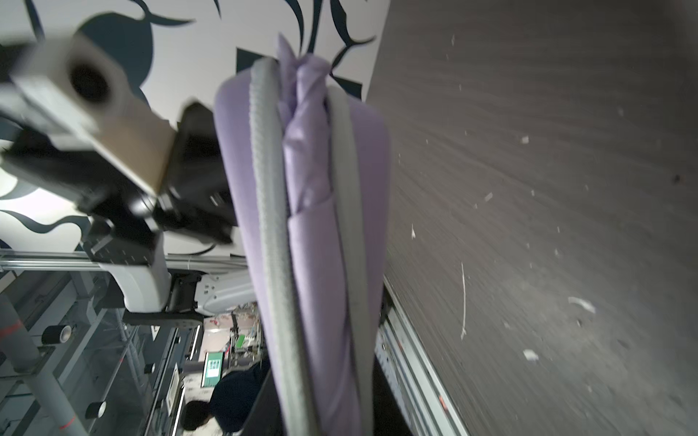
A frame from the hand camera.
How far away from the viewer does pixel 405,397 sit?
approx. 361 millimeters
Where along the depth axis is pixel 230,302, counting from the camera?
approx. 389 millimeters
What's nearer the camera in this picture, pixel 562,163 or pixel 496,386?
pixel 562,163
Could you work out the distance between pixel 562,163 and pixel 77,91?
approx. 320 millimeters
